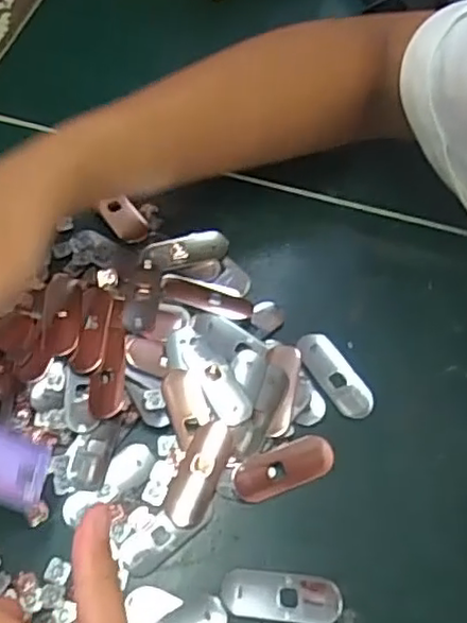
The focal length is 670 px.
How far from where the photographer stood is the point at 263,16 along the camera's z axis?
0.514m

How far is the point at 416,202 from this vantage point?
1.368 ft

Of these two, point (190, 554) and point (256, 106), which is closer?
point (190, 554)

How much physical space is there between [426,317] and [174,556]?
182 mm

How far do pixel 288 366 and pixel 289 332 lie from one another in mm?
24

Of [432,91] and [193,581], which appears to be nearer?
[193,581]

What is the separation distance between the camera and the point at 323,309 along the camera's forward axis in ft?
1.231

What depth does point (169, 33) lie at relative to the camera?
505 millimetres

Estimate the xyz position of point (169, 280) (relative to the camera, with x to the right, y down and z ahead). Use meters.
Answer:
(-0.037, -0.017, 0.374)

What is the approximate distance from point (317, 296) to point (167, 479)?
13.1 centimetres

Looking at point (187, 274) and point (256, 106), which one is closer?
point (256, 106)

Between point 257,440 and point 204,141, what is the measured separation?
150mm

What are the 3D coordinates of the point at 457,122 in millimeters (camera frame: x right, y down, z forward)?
(107, -92, 345)

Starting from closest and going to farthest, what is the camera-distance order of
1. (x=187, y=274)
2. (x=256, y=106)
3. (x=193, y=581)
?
(x=193, y=581) < (x=256, y=106) < (x=187, y=274)

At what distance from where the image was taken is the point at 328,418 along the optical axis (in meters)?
0.342

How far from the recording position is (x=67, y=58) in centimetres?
50.8

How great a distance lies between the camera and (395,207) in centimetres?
41.7

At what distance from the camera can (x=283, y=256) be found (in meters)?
0.391

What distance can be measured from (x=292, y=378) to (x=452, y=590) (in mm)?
114

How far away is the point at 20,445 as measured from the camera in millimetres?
277

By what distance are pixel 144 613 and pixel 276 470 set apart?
0.087 metres

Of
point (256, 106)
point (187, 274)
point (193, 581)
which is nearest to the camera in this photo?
point (193, 581)

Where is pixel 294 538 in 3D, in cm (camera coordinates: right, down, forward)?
(2.6, 10.2, 31.3)
